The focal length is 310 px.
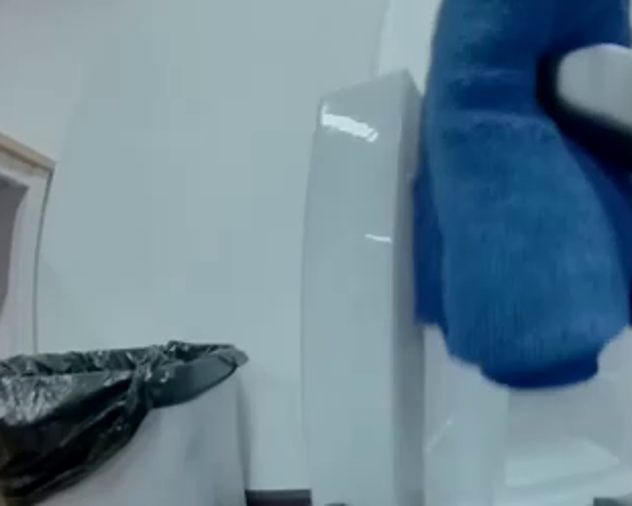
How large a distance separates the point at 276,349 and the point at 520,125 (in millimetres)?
364

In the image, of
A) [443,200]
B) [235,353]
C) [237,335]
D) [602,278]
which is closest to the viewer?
[602,278]

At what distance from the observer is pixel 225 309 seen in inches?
16.18

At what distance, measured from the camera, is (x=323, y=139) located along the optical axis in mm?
112

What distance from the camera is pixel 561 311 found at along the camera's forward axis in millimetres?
56

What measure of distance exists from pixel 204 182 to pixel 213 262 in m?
0.11

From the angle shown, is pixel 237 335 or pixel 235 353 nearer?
pixel 235 353

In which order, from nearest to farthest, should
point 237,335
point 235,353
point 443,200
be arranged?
1. point 443,200
2. point 235,353
3. point 237,335

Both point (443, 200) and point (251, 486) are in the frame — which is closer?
point (443, 200)

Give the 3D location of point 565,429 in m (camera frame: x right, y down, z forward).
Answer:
(0.428, 0.300, 0.356)

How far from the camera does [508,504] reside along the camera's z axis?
25.1 cm

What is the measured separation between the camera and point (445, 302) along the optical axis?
76 millimetres

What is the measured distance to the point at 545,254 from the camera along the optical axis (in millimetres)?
61

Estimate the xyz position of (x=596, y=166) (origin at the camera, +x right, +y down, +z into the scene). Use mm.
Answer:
(72, -31, 65)

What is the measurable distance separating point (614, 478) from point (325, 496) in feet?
1.70

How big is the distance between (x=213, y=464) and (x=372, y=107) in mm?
278

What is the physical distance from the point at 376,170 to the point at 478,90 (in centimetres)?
3.6

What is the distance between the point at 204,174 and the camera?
1.542ft

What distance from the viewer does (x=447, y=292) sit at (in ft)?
0.25

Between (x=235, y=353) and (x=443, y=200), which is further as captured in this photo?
(x=235, y=353)

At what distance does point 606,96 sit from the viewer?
5.9cm

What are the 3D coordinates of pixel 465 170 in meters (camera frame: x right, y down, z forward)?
(0.036, -0.023, 0.075)
